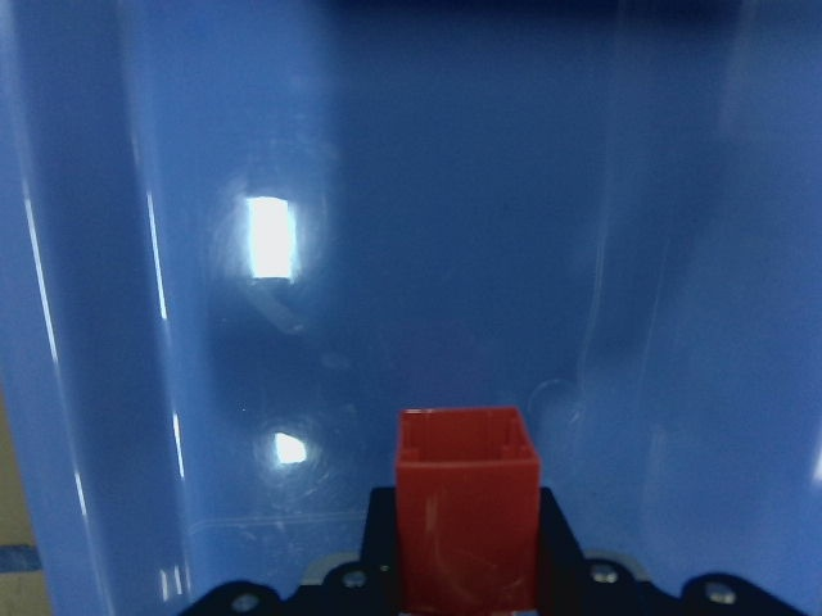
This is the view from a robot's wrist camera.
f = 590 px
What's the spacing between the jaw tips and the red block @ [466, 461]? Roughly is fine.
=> About 1 in.
